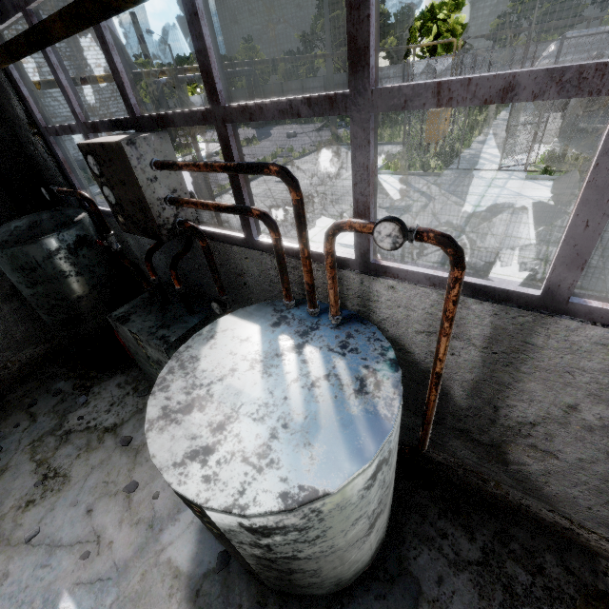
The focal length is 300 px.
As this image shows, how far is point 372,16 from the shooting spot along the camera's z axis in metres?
1.66

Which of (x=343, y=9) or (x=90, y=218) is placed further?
(x=343, y=9)

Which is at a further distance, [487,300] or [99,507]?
[99,507]

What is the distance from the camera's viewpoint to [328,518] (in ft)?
6.18

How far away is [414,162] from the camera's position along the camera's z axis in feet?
46.2

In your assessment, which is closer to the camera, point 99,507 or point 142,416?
point 99,507

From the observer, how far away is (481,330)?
227 cm

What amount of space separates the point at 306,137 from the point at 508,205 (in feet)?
64.3

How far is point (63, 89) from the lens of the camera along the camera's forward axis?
367cm

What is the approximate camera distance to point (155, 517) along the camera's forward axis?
3.70 metres

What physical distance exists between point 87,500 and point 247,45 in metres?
48.5

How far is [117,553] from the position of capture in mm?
3451

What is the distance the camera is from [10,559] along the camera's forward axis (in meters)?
3.54

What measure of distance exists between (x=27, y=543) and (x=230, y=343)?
3.75 m

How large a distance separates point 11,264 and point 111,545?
13.3ft

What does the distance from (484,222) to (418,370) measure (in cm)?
793

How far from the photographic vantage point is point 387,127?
69.5 feet

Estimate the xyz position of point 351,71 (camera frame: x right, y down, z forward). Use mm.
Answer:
(284, -1404, 1837)

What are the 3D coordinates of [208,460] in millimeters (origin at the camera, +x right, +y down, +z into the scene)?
(-609, 990, 1938)

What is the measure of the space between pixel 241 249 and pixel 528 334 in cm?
271

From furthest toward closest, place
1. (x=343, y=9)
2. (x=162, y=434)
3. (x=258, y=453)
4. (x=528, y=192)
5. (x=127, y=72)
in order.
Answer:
1. (x=343, y=9)
2. (x=528, y=192)
3. (x=127, y=72)
4. (x=162, y=434)
5. (x=258, y=453)

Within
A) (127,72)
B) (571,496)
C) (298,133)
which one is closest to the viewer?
(571,496)

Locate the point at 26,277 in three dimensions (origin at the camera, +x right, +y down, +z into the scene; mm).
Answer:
(-4181, -407, 4574)
